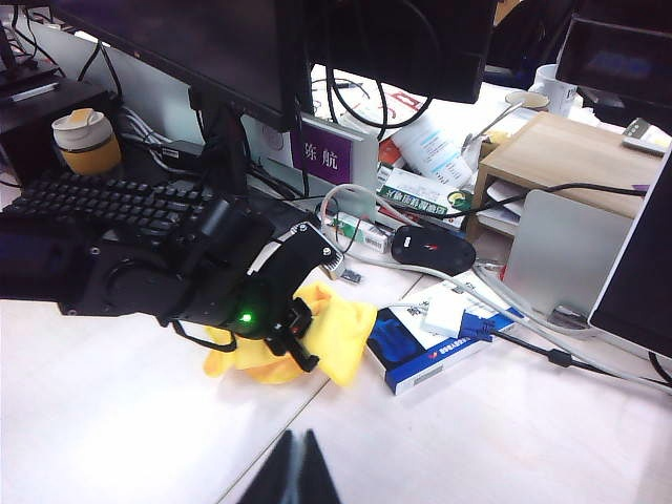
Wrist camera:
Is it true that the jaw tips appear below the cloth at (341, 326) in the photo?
Yes.
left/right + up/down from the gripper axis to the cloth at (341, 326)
It's 2 millimeters right and 244 millimeters down.
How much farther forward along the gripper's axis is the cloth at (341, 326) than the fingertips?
Around 320 millimeters forward.
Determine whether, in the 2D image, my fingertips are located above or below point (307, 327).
In the 2D image, the fingertips are below point (307, 327).
